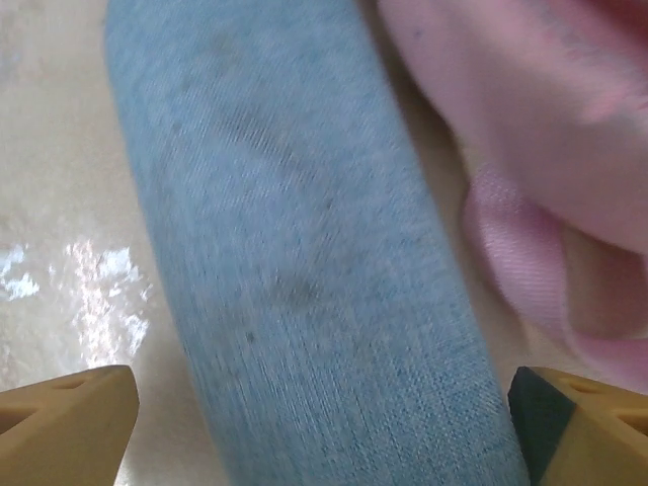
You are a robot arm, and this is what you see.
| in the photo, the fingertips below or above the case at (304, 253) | below |
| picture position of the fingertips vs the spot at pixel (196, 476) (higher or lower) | higher |
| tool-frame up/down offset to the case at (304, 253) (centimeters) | up 3.4 |
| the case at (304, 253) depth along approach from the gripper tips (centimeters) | 0.6 |
